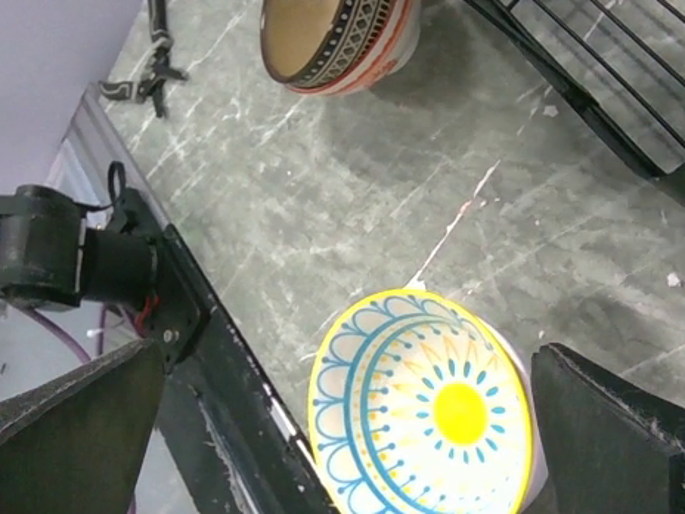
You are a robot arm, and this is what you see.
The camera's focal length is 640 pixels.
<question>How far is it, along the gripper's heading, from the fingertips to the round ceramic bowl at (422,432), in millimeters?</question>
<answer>Still 70 mm.</answer>
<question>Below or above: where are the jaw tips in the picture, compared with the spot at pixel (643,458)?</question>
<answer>In the picture, the jaw tips are above the spot at pixel (643,458).</answer>
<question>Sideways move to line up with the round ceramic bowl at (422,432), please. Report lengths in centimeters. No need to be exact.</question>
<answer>3 cm right.</answer>
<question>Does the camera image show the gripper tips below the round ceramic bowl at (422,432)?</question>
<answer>No.</answer>
